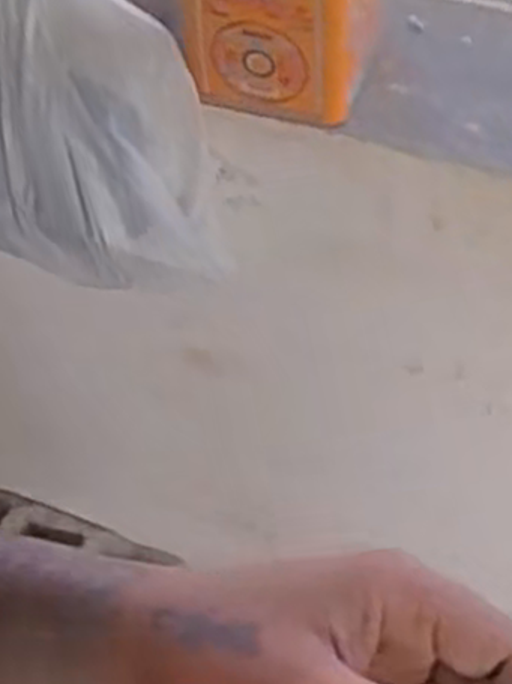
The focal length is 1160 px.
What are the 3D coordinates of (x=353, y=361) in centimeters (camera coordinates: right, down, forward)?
(8.3, 1.6, 98.8)

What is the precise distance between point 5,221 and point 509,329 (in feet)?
1.278

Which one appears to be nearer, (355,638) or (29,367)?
(355,638)

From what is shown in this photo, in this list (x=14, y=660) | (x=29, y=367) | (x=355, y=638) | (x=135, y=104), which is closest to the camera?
(x=355, y=638)

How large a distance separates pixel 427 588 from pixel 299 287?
584 mm

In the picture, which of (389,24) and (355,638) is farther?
(389,24)

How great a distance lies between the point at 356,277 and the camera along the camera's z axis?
0.893m

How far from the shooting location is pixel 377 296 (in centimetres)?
89.5

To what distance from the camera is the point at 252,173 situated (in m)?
0.876

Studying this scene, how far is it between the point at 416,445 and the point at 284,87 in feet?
1.271

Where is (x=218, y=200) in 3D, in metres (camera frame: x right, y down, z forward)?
(-0.029, -0.111, 0.910)

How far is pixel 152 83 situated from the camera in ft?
2.594

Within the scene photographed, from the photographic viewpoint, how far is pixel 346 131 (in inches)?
31.73

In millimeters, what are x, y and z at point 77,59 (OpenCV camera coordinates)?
(-122, -193, 790)

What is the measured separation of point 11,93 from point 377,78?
258 mm

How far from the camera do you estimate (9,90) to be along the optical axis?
79.8cm

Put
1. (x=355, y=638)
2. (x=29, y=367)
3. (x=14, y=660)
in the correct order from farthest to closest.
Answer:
(x=29, y=367) > (x=14, y=660) > (x=355, y=638)

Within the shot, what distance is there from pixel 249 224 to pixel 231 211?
0.059 ft

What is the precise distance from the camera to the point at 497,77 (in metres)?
0.808

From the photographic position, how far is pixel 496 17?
85.4 centimetres

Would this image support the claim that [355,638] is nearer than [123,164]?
Yes

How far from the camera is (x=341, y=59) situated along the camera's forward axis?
0.764 metres

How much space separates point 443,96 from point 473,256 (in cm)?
11.3
